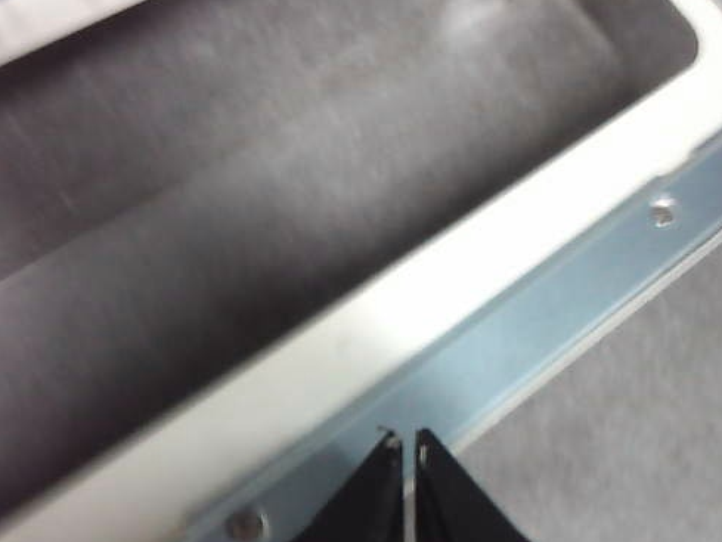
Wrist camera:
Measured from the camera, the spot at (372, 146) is 206mm away.
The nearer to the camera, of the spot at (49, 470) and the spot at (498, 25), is the spot at (49, 470).
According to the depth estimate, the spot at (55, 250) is 184mm from the camera.
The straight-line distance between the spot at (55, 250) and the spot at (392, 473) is 125mm.
